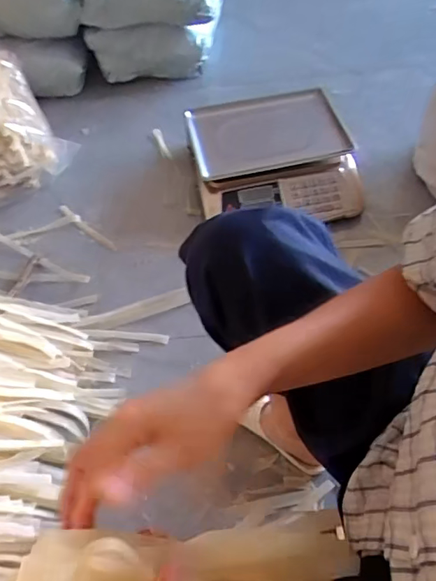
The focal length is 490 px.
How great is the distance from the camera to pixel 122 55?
1.34m

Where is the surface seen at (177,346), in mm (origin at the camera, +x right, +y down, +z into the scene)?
(-74, 103, 915)

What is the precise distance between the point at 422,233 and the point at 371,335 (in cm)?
9.0

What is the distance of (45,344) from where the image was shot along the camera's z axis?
87.7 centimetres

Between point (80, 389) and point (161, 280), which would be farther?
point (161, 280)

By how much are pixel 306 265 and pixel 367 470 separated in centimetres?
19.3

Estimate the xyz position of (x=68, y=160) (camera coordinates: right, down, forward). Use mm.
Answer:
(-346, -301, 1139)

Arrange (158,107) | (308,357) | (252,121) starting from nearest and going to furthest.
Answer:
1. (308,357)
2. (252,121)
3. (158,107)

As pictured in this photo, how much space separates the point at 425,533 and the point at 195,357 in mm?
650

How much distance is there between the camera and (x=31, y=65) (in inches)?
50.87

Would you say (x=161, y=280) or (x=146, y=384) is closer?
(x=146, y=384)

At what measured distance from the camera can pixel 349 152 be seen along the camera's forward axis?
101.2 cm

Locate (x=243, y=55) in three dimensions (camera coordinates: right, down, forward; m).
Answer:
(0.072, -0.660, 1.372)

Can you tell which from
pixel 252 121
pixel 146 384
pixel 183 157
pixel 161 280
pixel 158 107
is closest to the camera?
pixel 146 384

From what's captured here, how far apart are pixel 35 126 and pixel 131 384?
0.62 metres

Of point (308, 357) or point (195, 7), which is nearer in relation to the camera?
point (308, 357)

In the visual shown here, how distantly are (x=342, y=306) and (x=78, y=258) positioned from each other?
76.5 cm

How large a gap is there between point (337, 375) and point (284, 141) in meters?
0.75

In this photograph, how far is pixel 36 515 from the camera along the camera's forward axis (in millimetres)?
721

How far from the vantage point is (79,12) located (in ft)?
4.20

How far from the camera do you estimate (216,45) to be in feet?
4.33

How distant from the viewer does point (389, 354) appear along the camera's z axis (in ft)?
1.36

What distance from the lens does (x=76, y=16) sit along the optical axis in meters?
1.30
